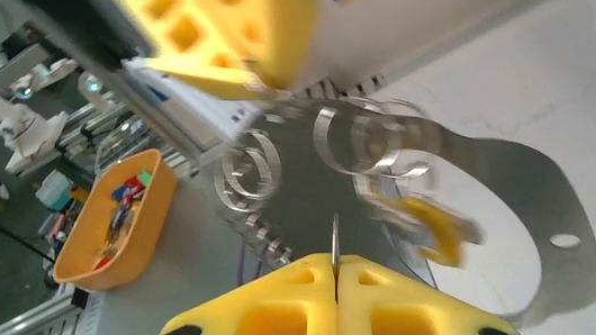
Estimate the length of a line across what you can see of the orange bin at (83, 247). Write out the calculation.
Physical span ~ 24.8 cm
Opposite edges: (88, 287), (158, 151)
Span in the image = sqrt((158 - 88)**2 + (287 - 151)**2) = 153 px
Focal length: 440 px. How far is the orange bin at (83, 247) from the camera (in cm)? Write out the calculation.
Depth = focal length * physical span / span in the image = 440 * 24.8 / 153 = 71.3 cm
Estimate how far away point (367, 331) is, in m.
0.064
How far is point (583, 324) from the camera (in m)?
0.381
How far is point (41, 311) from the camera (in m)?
0.732
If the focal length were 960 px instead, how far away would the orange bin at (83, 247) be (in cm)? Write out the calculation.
Depth = focal length * physical span / span in the image = 960 * 24.8 / 153 = 155.6 cm
